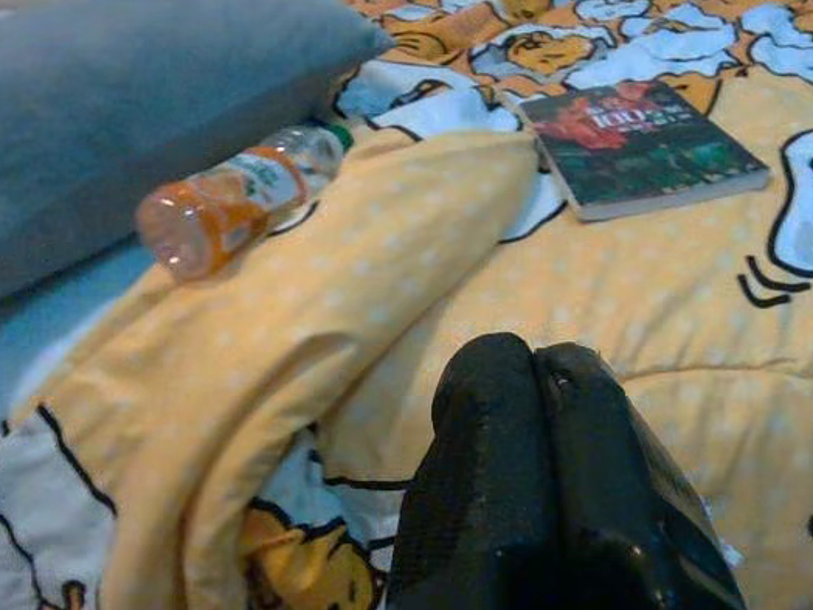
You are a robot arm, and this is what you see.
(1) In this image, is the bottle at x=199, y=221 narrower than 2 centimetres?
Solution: no
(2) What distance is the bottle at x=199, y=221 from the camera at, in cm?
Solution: 36.9 centimetres
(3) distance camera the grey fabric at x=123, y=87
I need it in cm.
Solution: 43.0 centimetres
